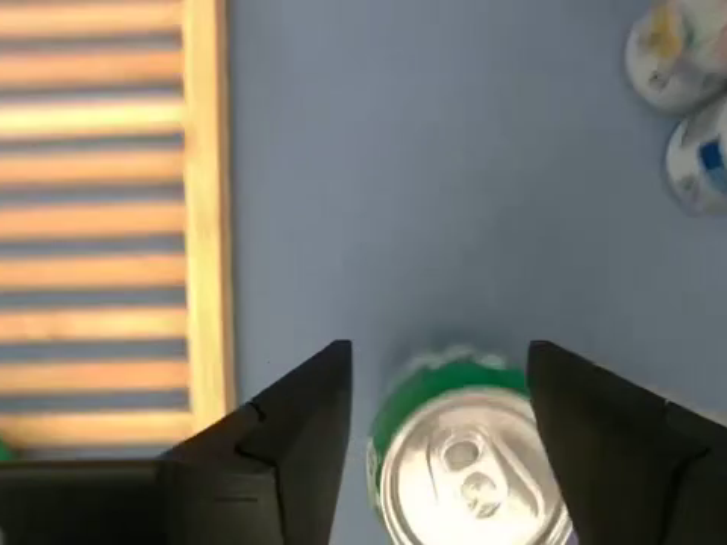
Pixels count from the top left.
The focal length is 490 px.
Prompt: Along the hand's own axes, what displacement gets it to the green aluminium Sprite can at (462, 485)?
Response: Right by 0.8 centimetres / down by 4.4 centimetres / forward by 1.0 centimetres.

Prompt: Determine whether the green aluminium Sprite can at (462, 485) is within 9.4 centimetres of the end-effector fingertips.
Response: Yes.

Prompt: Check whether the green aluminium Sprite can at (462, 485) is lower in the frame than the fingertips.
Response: Yes.

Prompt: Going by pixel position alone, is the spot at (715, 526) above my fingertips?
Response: No.

